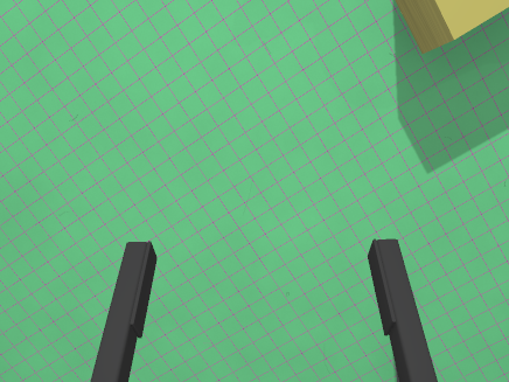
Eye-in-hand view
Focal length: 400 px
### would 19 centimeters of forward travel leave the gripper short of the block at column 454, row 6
no

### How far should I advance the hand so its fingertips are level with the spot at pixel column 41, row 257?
6 centimeters

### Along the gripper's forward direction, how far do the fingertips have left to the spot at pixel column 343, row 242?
6 centimeters

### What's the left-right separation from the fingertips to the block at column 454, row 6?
right 9 centimeters

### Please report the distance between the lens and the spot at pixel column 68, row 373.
27 centimeters

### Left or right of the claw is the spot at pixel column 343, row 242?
right

